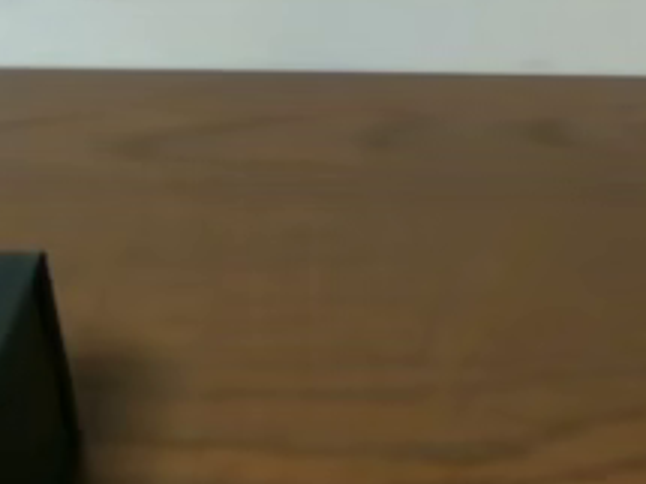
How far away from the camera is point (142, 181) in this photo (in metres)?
0.502

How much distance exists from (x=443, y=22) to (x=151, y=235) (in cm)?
24.1

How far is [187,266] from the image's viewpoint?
439 millimetres

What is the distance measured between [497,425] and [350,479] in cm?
5.8

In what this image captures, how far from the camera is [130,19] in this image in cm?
60.3

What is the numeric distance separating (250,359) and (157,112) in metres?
0.231

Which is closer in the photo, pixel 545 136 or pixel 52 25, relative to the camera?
pixel 545 136

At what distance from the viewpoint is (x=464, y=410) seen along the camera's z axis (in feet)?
1.171

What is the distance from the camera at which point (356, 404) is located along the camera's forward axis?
1.183ft

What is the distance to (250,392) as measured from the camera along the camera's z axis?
369 mm

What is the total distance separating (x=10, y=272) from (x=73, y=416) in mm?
66

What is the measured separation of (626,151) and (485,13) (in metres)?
0.129

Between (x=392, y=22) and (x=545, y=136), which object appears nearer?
(x=545, y=136)

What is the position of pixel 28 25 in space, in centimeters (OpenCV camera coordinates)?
(-17.9, -13.3, 60.8)

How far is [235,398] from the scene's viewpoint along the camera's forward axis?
0.366 m

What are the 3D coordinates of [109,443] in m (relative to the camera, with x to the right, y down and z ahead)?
(-0.073, 0.069, 0.349)

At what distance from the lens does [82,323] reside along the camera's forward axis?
0.405m

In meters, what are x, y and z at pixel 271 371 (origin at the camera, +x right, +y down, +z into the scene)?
(-0.018, 0.049, 0.378)

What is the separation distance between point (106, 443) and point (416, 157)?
0.789ft

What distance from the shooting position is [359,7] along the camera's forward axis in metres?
0.588
